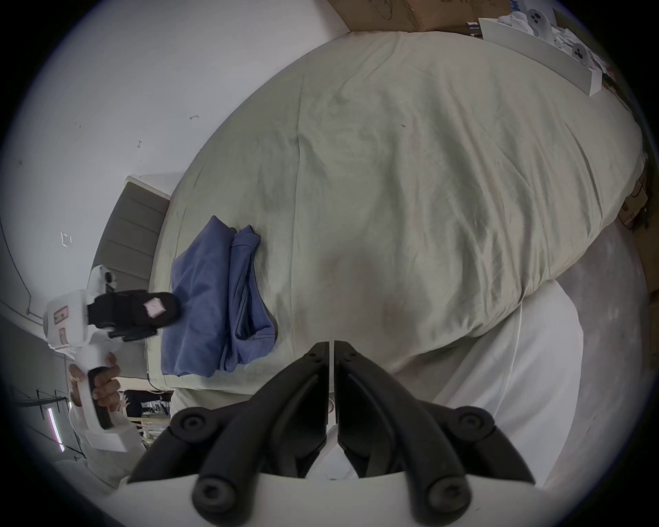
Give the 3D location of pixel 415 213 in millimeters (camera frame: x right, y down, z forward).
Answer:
(68, -40, 141)

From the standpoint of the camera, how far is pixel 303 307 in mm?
174

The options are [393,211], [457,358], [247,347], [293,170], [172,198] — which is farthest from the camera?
[172,198]

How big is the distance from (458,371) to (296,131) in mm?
370

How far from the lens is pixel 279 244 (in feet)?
0.690

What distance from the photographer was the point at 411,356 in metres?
0.123

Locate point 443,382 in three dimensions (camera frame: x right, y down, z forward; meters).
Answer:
(0.084, 0.087, 0.110)

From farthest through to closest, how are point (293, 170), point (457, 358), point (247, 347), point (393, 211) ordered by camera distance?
point (293, 170) → point (247, 347) → point (393, 211) → point (457, 358)

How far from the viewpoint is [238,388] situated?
0.193 m

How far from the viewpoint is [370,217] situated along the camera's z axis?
161 millimetres

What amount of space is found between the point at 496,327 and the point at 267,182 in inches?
12.28

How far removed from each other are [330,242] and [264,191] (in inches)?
5.93

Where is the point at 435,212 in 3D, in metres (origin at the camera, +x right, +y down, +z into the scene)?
(0.082, -0.039, 0.133)

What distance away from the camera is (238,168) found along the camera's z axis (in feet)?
1.143

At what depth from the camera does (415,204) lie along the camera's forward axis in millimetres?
143

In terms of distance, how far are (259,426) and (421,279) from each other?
12.7cm

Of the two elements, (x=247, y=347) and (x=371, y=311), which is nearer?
(x=371, y=311)

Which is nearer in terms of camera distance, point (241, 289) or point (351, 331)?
point (351, 331)

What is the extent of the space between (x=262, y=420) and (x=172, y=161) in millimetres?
1427

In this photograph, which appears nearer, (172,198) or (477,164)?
(477,164)

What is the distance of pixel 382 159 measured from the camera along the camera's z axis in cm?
17.0

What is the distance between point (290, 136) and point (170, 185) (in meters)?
1.282

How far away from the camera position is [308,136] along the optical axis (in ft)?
0.809
